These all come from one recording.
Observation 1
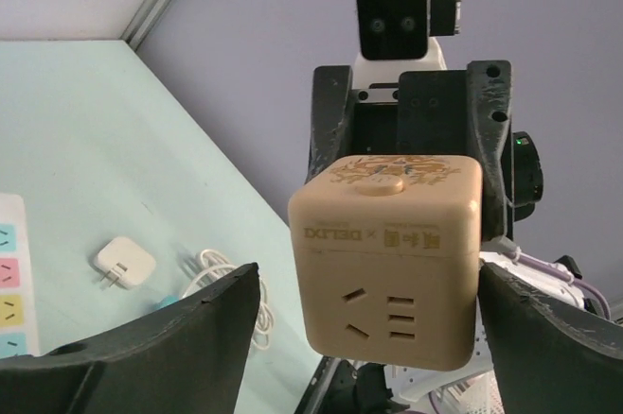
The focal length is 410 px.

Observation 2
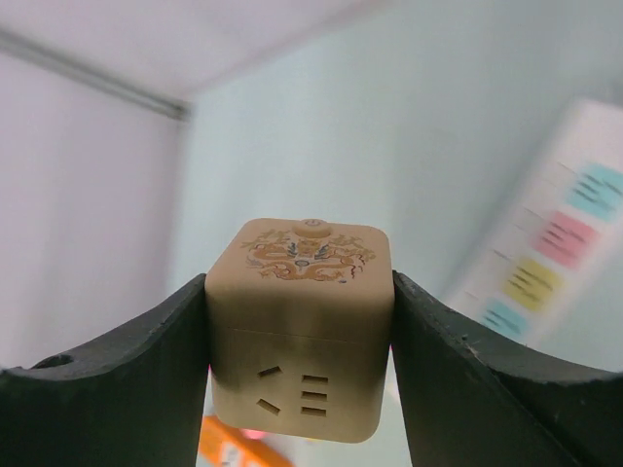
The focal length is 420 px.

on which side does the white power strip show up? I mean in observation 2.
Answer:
Right.
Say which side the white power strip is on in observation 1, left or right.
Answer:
Left.
